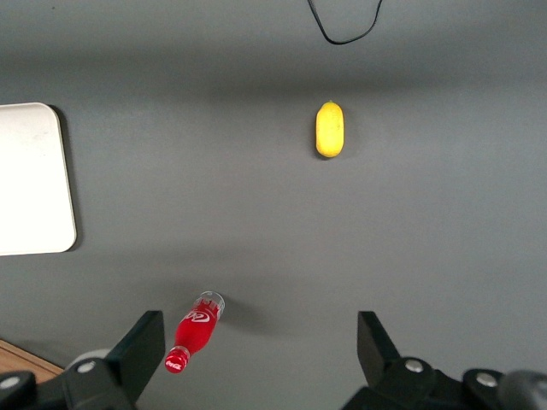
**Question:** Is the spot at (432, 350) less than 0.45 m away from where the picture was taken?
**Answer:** Nope.

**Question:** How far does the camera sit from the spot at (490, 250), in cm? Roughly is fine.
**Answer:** Along the camera's viewing axis, the spot at (490, 250) is 58 cm out.

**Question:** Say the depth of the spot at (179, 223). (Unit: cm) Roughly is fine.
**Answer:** The estimated depth of the spot at (179, 223) from the camera is 59 cm.

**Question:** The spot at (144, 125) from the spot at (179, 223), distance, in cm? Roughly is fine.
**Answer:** The distance of the spot at (144, 125) from the spot at (179, 223) is about 17 cm.

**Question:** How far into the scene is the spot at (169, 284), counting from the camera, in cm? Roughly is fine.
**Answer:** The z-distance from the camera to the spot at (169, 284) is 61 cm.

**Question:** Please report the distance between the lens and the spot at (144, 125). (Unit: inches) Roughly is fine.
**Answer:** The estimated depth of the spot at (144, 125) from the camera is 22 in.

